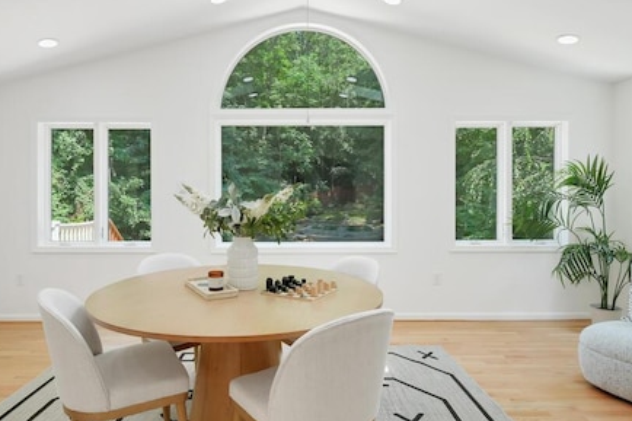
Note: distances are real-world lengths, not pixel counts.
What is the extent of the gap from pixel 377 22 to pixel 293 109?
112 centimetres

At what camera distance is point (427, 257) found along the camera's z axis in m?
4.43

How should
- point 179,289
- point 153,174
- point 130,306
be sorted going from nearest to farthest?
point 130,306, point 179,289, point 153,174

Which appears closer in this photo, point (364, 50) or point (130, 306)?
point (130, 306)

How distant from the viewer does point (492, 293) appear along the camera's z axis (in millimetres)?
4470

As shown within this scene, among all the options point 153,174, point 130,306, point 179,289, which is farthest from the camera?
point 153,174

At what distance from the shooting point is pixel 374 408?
5.55ft

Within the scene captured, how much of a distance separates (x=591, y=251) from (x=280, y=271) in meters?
2.92

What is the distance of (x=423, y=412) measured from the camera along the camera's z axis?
2.60 metres

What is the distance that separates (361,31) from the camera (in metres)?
4.37

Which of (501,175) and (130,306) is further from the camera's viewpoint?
(501,175)

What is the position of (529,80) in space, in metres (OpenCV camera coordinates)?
(2.03, -1.24, 4.42)

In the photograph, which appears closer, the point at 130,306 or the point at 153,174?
the point at 130,306

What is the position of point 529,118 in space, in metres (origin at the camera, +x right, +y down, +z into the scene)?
(2.04, -0.89, 4.46)

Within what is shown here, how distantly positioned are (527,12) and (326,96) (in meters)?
1.81

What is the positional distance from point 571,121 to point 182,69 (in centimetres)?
375

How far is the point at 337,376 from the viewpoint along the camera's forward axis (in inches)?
59.6

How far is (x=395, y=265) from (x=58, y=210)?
3.31m

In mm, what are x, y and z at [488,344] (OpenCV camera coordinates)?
(1383, 1076, 3777)

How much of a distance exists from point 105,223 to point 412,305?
10.1 feet

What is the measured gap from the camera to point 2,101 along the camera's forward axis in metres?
4.13

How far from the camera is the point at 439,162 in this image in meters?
4.40

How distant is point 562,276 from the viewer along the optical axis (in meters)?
4.48
